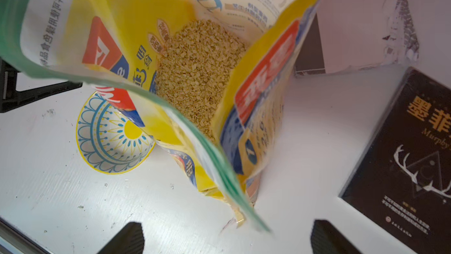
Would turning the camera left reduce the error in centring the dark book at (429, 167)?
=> No.
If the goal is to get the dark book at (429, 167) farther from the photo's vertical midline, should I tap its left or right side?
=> Left.
